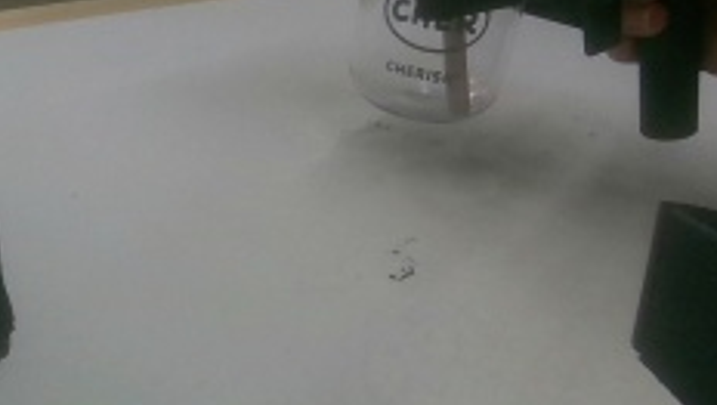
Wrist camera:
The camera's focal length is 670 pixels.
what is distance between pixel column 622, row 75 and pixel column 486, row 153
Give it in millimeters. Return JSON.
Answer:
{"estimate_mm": 210}
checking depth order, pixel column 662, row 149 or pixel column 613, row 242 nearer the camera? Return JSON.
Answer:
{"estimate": "pixel column 613, row 242"}
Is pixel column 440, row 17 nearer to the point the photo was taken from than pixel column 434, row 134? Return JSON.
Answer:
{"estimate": true}
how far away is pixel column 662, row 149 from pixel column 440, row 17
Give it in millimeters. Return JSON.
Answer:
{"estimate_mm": 196}
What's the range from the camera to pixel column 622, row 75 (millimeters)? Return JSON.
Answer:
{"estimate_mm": 515}
